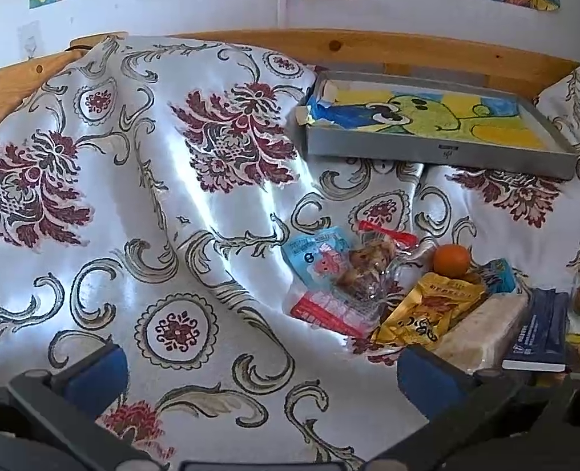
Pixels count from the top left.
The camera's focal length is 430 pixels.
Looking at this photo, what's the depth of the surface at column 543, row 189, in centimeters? It's about 44 centimeters away.
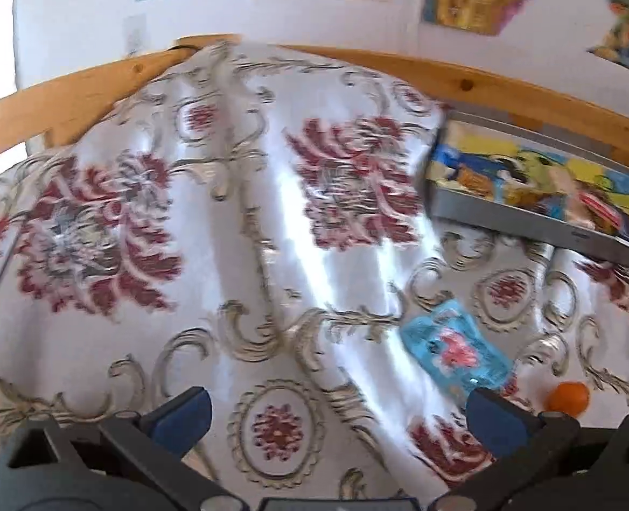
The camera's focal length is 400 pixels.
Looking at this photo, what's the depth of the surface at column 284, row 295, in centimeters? It's about 29 centimeters away.
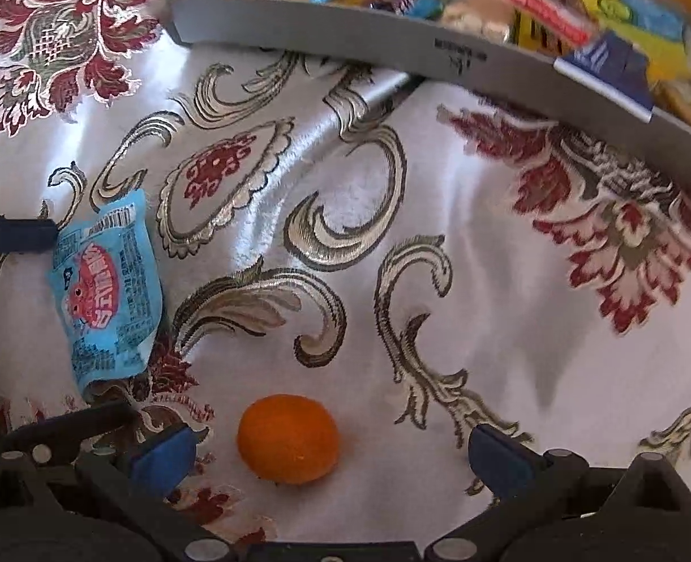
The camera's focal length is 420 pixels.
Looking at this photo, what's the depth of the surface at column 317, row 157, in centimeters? It's about 18 centimeters away.
